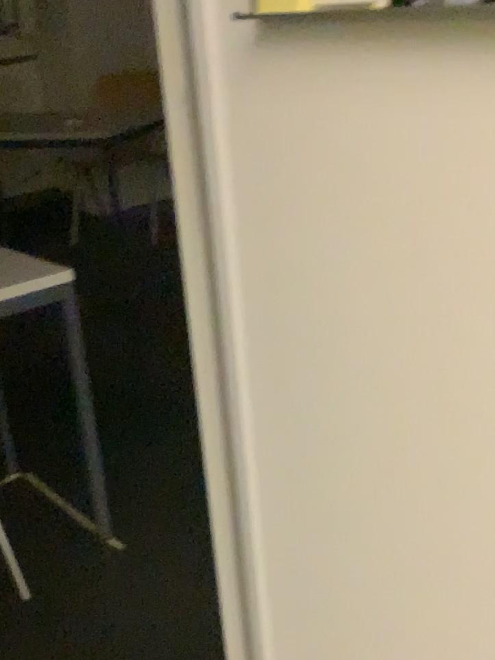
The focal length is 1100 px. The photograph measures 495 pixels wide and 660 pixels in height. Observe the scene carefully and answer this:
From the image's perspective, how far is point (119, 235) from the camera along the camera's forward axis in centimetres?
493

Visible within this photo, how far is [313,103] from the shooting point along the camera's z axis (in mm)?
1402

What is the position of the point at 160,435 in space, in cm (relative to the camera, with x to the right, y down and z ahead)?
(-27, 33, 338)

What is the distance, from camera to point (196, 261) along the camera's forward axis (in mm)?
1692

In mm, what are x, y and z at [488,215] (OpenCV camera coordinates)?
(256, -121, 1207)

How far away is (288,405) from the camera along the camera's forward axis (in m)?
1.65

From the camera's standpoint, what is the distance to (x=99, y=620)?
8.05 feet

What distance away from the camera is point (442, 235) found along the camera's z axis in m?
1.27

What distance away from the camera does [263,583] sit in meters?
1.81

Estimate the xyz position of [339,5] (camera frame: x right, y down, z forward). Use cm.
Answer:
(10, -36, 129)

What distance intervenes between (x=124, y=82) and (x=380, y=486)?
3.63m

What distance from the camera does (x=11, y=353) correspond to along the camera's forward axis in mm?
3723

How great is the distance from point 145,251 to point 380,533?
342 centimetres

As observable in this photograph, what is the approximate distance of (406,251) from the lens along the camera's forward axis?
1331 mm
